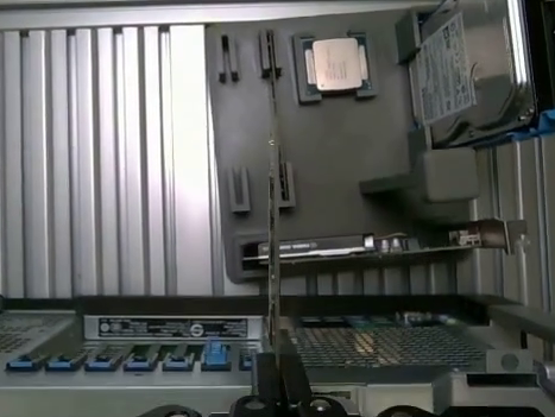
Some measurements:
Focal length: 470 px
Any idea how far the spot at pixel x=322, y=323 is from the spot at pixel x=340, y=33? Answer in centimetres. Around 23.8 centimetres.
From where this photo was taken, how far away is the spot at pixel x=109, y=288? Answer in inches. About 14.9 inches from the camera.
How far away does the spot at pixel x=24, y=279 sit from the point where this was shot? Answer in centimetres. 37.3 centimetres from the camera.
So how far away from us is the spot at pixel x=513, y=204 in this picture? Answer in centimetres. The camera is 41.3 centimetres from the spot at pixel x=513, y=204.
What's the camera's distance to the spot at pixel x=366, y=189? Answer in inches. About 14.9 inches.
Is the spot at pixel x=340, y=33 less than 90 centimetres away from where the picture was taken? yep
